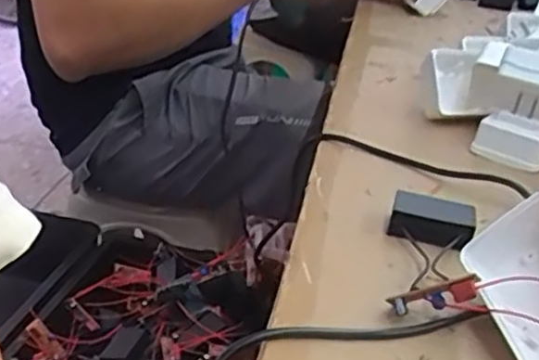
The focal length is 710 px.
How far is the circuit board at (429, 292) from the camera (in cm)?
34.7
